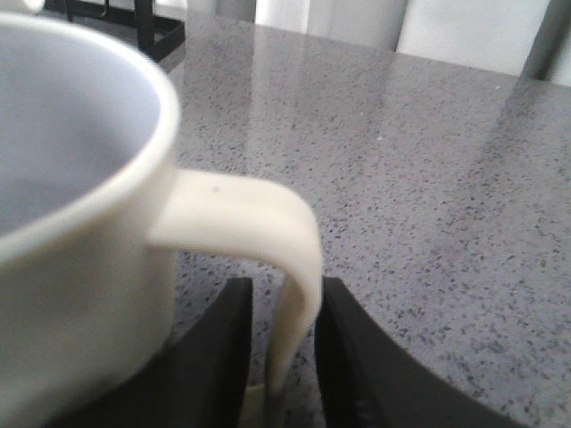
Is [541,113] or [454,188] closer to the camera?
[454,188]

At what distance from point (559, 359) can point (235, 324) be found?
135 mm

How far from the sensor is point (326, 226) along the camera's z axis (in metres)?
0.201

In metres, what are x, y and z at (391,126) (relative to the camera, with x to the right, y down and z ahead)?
(0.071, -0.051, 0.287)

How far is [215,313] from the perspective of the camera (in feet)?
0.300

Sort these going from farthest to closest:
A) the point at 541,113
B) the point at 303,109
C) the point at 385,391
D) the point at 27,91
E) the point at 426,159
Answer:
1. the point at 541,113
2. the point at 303,109
3. the point at 426,159
4. the point at 27,91
5. the point at 385,391

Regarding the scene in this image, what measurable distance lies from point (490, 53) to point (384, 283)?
304 mm

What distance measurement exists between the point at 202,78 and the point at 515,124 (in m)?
0.223

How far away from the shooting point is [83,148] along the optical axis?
4.17 inches

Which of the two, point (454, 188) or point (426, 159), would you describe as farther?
point (426, 159)

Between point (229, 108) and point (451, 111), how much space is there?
0.521 feet

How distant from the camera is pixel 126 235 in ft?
0.204

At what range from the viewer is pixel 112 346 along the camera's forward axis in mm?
76

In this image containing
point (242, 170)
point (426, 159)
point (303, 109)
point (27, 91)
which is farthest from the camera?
point (303, 109)

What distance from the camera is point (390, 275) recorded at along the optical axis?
0.598 ft

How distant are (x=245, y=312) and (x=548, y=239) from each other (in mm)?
178

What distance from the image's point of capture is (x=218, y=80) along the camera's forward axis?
309 mm

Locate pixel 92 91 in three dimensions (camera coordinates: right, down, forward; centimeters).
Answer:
(-4.1, -2.4, 9.6)

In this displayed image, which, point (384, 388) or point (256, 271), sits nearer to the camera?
point (384, 388)

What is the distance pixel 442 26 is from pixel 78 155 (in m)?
0.369

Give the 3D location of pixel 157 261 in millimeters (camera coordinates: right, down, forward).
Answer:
(-21, 10, 74)

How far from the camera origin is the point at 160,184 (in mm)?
66

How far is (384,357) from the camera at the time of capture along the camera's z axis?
76 millimetres
